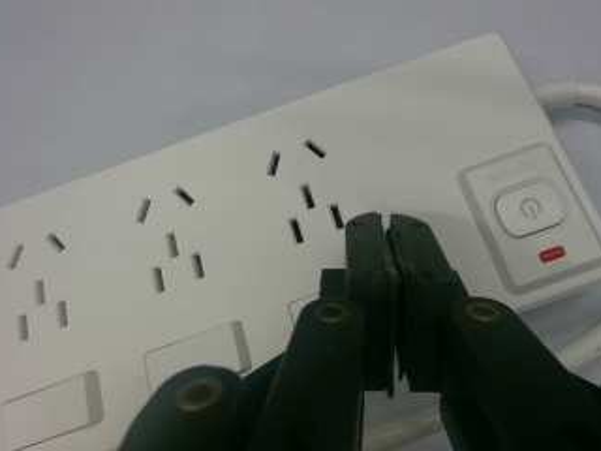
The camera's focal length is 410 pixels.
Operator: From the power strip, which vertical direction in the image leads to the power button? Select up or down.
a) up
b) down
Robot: a
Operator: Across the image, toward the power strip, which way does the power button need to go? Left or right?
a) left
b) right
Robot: a
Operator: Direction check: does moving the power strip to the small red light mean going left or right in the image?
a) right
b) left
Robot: a
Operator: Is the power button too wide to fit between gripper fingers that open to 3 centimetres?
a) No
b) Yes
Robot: a
